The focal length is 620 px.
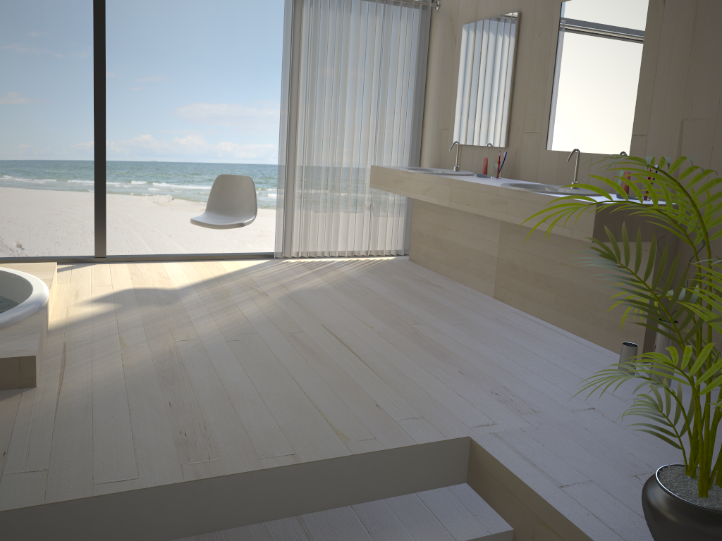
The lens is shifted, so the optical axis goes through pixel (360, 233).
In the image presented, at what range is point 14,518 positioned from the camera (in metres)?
1.61

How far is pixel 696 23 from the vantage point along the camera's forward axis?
2859 millimetres

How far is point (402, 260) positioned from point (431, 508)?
319 centimetres

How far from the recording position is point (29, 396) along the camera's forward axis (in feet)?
7.38

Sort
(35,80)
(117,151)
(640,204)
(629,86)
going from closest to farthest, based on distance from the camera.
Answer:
1. (640,204)
2. (629,86)
3. (35,80)
4. (117,151)

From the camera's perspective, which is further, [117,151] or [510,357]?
[117,151]

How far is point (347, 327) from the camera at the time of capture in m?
3.28

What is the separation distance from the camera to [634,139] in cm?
319

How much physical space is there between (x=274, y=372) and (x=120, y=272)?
6.57 ft

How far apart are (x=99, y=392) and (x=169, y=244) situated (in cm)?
1275

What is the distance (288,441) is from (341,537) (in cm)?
35

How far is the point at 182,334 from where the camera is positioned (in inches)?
119

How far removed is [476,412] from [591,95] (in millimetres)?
2009

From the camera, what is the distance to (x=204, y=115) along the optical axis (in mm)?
14328

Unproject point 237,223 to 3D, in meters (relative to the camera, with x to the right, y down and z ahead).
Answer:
(-0.79, -0.06, 4.02)

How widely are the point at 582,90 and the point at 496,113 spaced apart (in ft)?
2.55

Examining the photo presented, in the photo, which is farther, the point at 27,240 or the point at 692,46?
the point at 27,240

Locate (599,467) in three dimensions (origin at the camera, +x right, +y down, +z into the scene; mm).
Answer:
(765, 752, 2001)

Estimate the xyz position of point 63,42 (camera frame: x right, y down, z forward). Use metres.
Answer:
(-6.22, -3.99, 13.06)

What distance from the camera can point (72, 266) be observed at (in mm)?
4242

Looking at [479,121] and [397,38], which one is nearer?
[479,121]

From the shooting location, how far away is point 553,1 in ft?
12.3

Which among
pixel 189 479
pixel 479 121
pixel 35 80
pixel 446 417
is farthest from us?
pixel 35 80
